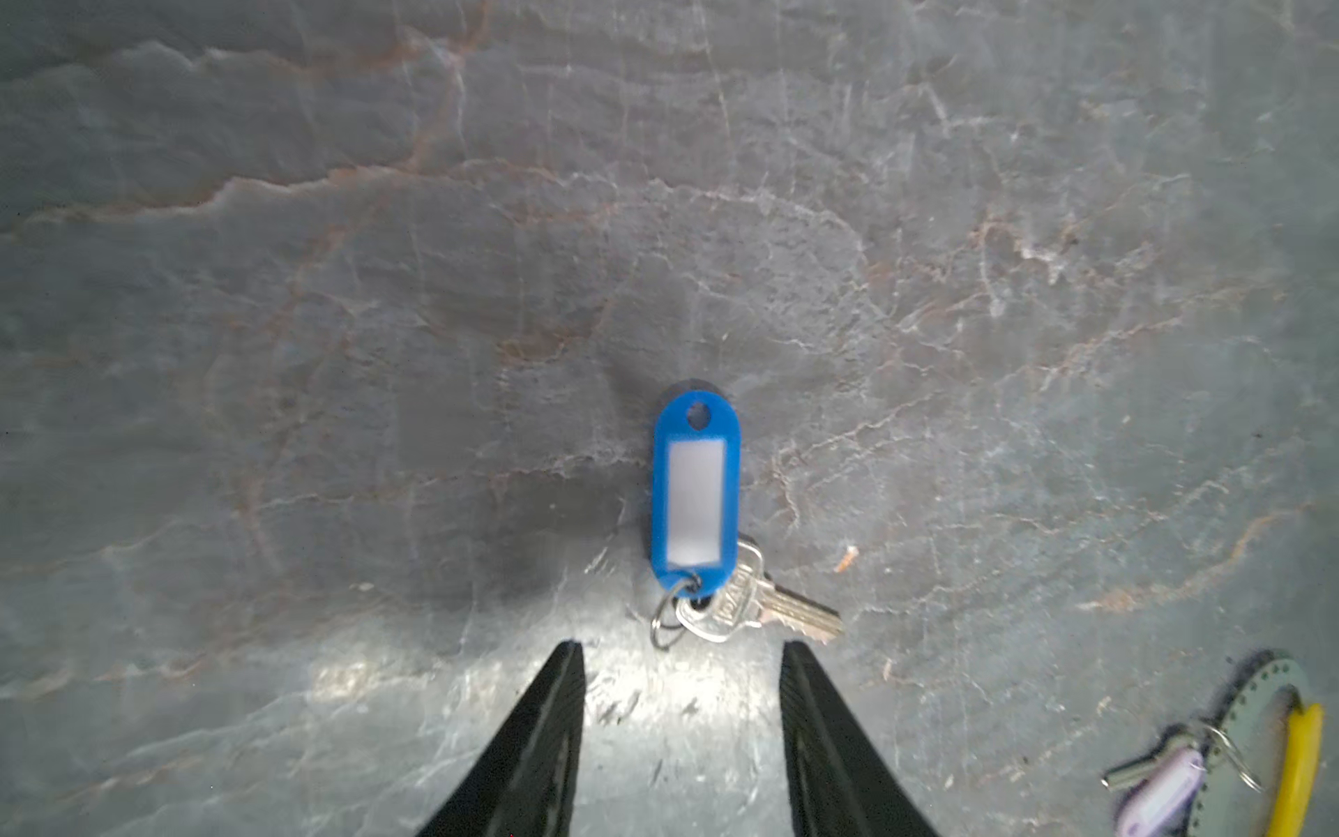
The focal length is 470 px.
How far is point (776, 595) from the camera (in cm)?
12.8
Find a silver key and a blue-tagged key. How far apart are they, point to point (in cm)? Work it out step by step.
Silver key: at (750, 602), depth: about 12.6 cm
Blue-tagged key: at (694, 472), depth: about 11.5 cm
Difference across the image: about 3.7 cm
Depth difference = 12.6 - 11.5 = 1.1 cm
Straight-line distance = sqrt(difference across the image^2 + depth difference^2) = sqrt(3.7^2 + 1.1^2) = 3.9 cm
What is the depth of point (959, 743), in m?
0.160
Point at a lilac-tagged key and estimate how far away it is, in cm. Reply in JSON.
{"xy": [1155, 803], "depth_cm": 19.7}
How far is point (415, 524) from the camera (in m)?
0.101
